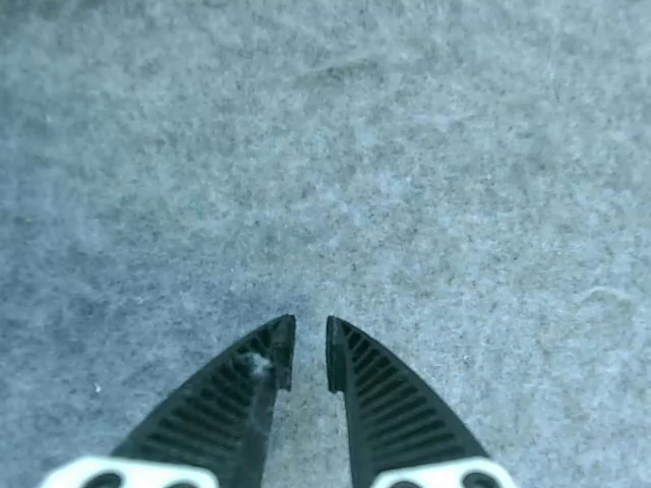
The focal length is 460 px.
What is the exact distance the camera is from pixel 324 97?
0.170 meters

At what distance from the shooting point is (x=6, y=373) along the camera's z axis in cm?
13.9

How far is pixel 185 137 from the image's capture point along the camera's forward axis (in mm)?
158
